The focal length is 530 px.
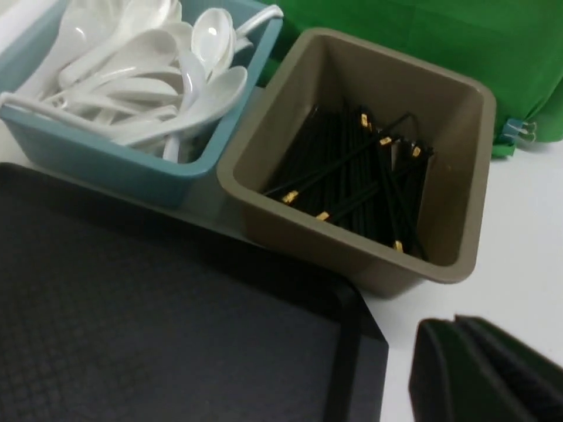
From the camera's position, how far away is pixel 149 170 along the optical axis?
0.448 metres

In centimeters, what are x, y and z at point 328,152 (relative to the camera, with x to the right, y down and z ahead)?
(5.3, -6.6, 59.9)

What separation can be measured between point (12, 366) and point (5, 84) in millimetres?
250

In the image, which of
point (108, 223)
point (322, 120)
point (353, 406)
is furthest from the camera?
point (322, 120)

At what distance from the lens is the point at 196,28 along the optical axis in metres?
0.579

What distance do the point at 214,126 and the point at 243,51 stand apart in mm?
141

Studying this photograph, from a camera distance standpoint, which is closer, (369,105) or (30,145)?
(30,145)

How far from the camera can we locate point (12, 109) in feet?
1.485

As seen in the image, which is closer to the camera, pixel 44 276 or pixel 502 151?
pixel 44 276

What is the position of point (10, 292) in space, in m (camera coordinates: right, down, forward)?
(-0.229, 0.069, 0.441)

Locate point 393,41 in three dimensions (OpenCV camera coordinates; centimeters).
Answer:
(13.0, -19.8, 63.5)

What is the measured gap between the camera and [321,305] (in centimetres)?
49.8

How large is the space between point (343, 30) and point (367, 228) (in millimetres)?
258

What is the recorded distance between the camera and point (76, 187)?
0.510 m

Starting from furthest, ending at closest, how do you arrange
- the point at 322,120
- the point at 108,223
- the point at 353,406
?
the point at 322,120, the point at 108,223, the point at 353,406

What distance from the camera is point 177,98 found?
512 mm

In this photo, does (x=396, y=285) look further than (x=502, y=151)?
No

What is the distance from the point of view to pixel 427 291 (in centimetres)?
54.3

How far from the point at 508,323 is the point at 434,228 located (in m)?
0.121

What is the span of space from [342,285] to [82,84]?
1.021 ft

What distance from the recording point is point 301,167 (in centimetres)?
57.3

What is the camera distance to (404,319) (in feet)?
1.691

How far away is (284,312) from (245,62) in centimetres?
28.6
